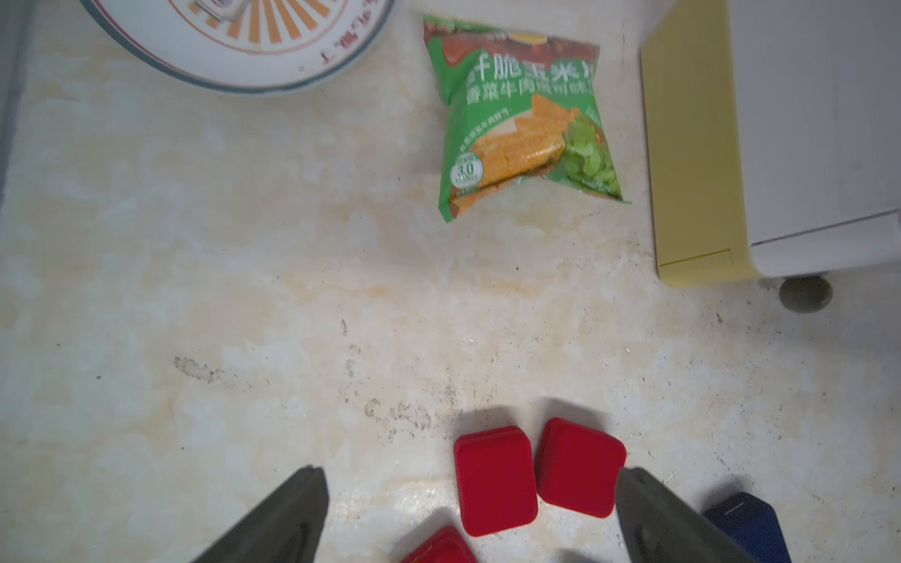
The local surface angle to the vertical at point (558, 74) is 71°.
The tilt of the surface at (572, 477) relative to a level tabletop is 2°.
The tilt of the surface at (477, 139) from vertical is 68°.
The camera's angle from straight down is 9°.
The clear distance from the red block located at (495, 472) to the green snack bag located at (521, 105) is 132 mm.
